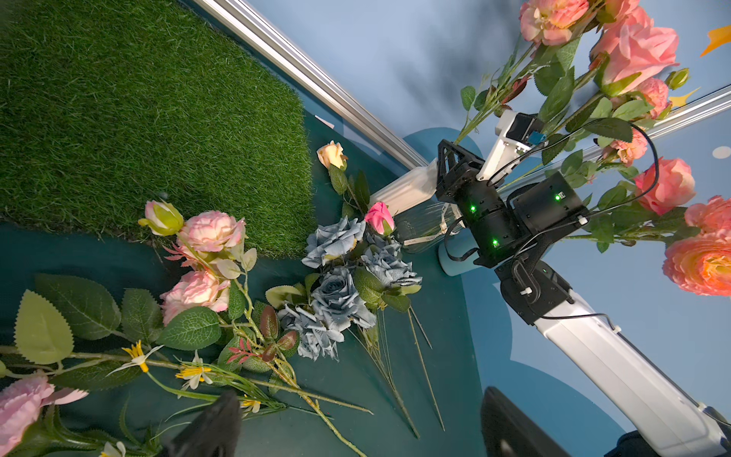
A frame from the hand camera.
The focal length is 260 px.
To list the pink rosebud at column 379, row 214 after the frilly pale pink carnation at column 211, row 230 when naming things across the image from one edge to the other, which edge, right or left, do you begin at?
left
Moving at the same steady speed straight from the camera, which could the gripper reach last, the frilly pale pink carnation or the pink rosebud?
the pink rosebud
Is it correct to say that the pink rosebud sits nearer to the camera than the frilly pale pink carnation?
no
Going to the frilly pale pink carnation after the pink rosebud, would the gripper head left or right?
left
